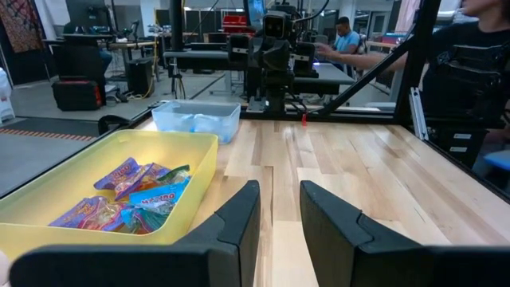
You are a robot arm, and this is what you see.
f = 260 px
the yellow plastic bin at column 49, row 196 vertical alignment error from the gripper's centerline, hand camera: Down 0.115 metres.
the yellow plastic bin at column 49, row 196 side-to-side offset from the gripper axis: Left 0.275 metres.
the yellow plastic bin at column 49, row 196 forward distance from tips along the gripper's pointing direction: 0.185 metres.
